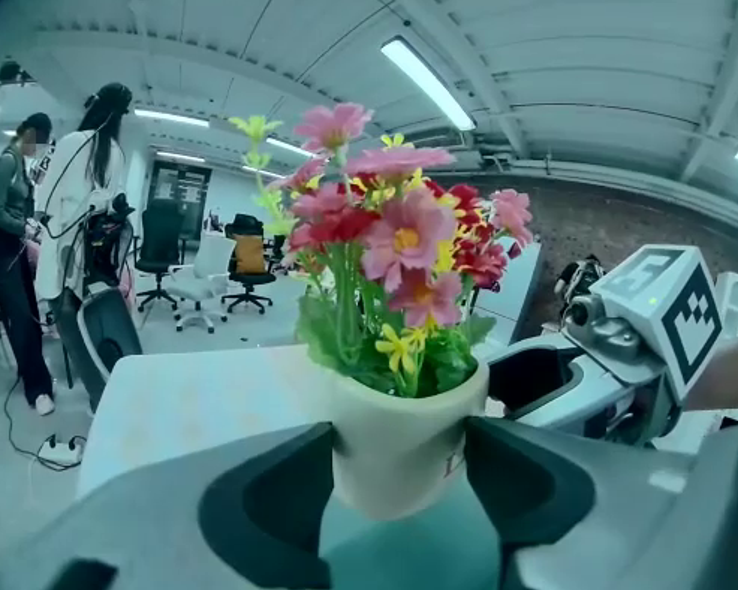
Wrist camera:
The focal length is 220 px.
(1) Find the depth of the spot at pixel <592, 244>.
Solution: Roughly 190.1 cm.
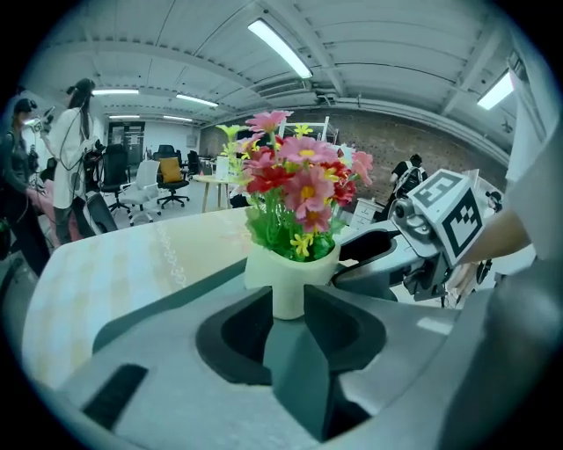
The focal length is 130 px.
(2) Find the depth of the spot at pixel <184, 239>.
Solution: Roughly 23.0 cm.
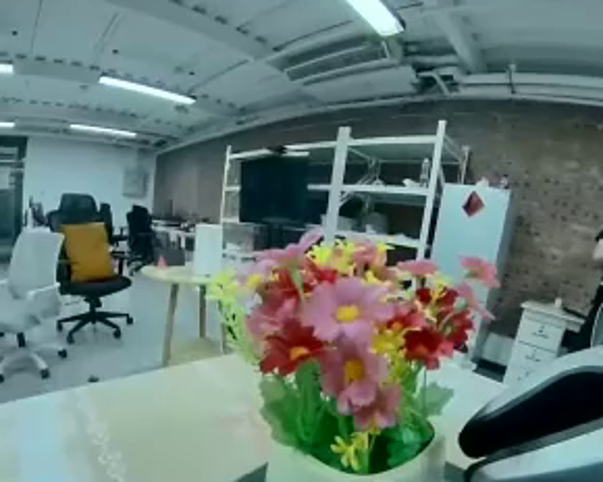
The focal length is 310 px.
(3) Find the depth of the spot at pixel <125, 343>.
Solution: Roughly 233.2 cm.
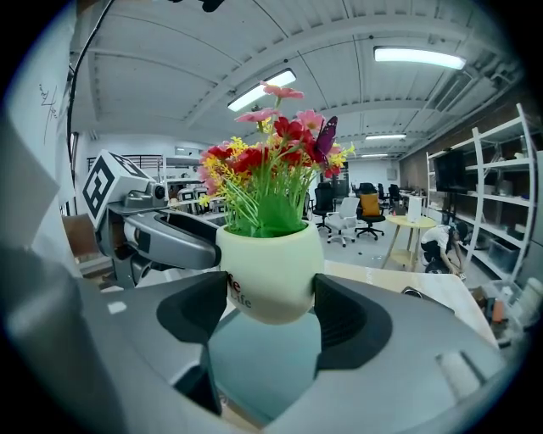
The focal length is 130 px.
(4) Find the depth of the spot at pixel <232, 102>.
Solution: Roughly 164.4 cm.
